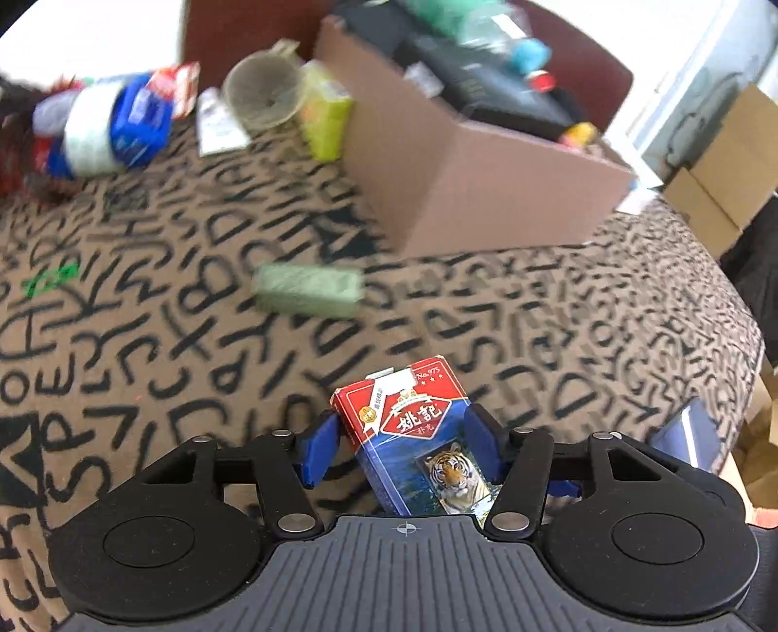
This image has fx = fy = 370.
In normalised coordinates running from -1 at the right edge to +1 at the left edge, is the cardboard box near (698, 218)'s horizontal coordinate negative or positive? Format: JSON
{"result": "negative"}

Rotate the picture 90 degrees clockwise: which edge, top or bottom, is the cardboard box near (698, 218) now closer to? Format: JSON
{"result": "bottom"}

